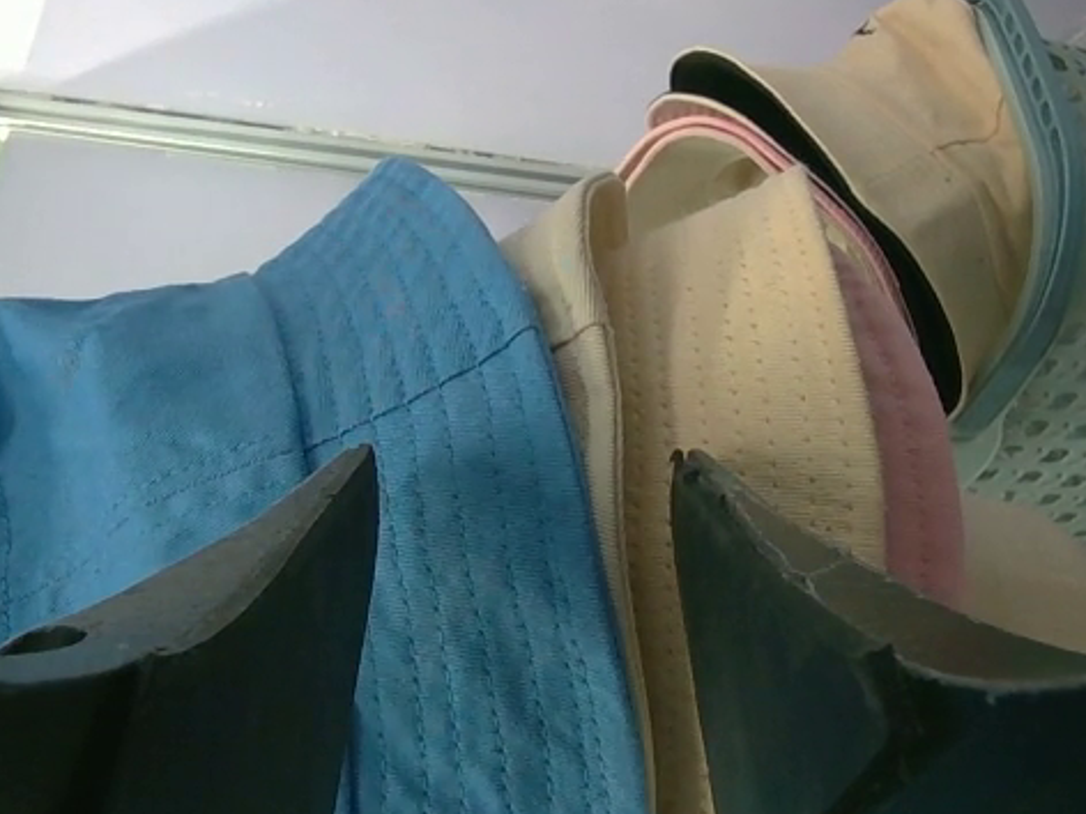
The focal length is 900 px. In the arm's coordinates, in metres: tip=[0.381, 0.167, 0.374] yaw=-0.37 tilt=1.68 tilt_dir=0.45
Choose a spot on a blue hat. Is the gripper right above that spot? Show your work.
Blue hat: at (261, 421)
Spot straight below the gripper: (522, 479)
Offset right in the picture ≈ -0.002 m
Offset up in the picture ≈ 0.023 m
Picture right, in the arm's axes = (cos(yaw), sin(yaw)) = (cos(-0.37), sin(-0.37)) = (0.932, -0.362)
Picture up, in the arm's axes = (-sin(yaw), cos(yaw)) = (0.362, 0.932)
Move = offset right × picture right + offset up × picture up = -0.002 × (0.932, -0.362) + 0.023 × (0.362, 0.932) = (0.006, 0.022) m
New position = tip + move = (0.381, 0.167) + (0.006, 0.022) = (0.387, 0.189) m
Distance to move = √(0.006² + 0.022²) = 0.023 m
Lined up (within 0.02 m)? 0.023 ≥ 0.02, so no
